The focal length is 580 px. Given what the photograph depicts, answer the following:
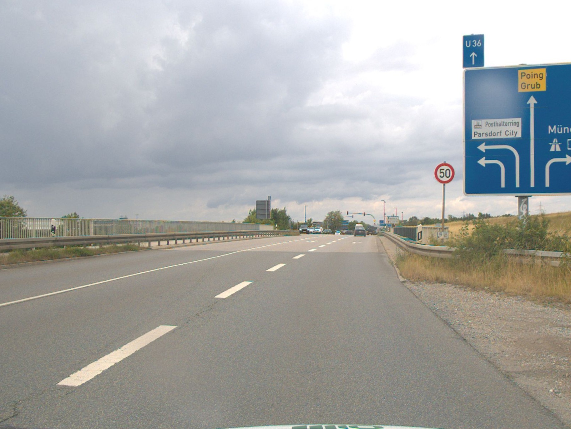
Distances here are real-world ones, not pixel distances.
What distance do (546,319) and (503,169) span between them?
8.65m

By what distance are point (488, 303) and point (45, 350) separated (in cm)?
731

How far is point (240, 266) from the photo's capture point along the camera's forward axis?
18218 mm

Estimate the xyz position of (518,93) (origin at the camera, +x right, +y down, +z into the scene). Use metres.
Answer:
(6.28, -3.12, 15.32)

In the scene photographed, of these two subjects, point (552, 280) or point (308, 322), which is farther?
point (552, 280)

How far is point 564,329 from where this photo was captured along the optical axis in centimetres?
740

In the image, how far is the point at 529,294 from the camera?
34.5 feet

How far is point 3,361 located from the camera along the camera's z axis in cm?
603

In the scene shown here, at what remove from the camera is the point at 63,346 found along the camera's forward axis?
22.1 feet

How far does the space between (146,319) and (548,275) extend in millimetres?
7670

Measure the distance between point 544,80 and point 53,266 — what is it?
596 inches

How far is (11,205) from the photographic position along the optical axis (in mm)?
65434

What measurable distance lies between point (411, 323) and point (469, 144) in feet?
30.5

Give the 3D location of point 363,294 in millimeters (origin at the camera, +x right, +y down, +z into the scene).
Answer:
(1576, 1539, 11549)

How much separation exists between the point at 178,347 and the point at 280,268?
36.6ft

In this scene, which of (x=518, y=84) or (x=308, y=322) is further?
(x=518, y=84)

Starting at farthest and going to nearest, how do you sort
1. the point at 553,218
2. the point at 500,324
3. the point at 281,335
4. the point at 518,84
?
1. the point at 518,84
2. the point at 553,218
3. the point at 500,324
4. the point at 281,335

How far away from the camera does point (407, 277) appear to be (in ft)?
48.6

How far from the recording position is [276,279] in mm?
14659

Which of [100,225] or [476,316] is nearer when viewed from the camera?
[476,316]

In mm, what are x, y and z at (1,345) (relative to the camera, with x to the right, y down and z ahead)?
(-3281, 1441, 6802)

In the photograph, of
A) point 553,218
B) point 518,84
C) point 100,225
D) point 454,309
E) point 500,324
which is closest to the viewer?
point 500,324

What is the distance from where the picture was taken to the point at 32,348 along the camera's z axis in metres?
6.65
